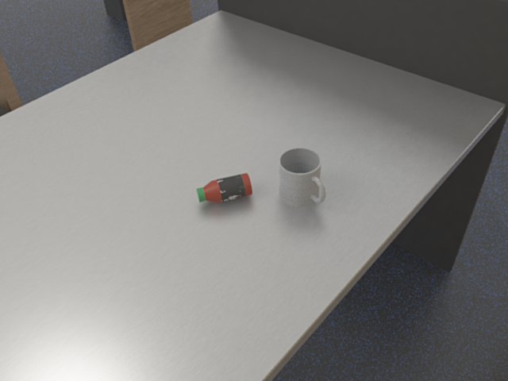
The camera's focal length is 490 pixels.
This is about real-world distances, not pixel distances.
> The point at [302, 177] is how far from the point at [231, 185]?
5.9 inches.
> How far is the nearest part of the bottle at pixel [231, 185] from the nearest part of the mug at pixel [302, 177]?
2.2 inches.
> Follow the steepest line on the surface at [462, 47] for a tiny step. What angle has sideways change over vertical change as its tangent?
0 deg.
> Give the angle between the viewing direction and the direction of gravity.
47 deg.
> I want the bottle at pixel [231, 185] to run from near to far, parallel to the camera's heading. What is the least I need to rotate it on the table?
76 deg.
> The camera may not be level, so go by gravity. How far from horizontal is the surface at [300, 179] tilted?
90 deg.
